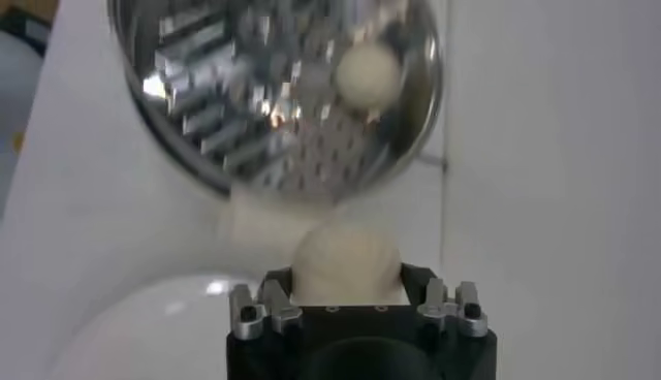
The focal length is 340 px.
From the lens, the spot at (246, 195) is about 0.278 metres away.
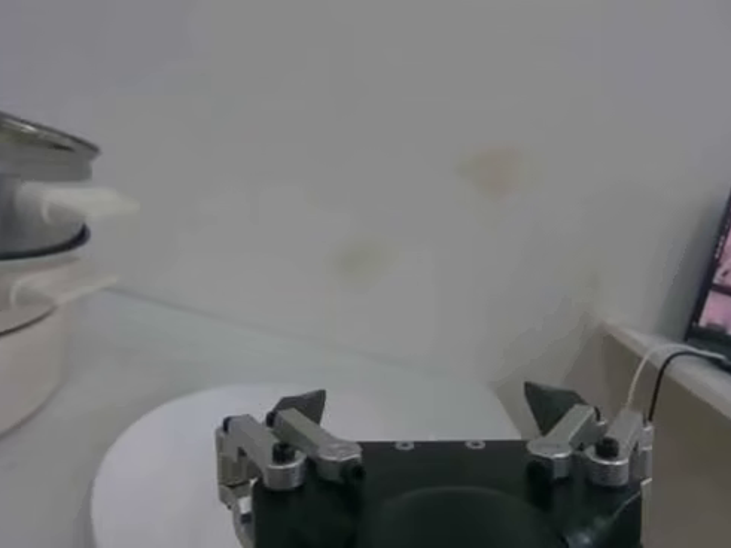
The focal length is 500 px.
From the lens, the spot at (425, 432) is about 0.572 metres away.
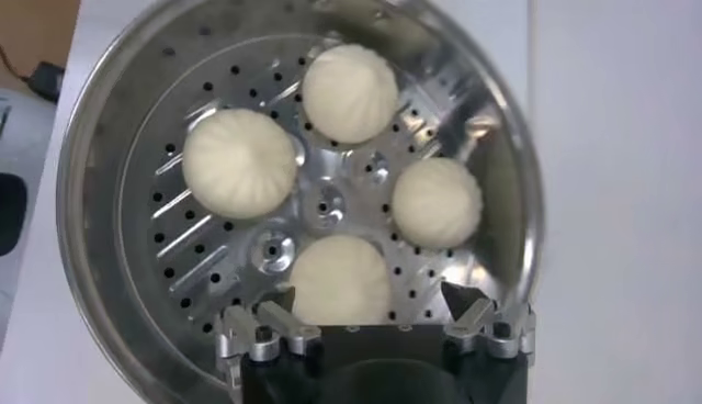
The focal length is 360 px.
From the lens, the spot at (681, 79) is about 0.429 metres away.
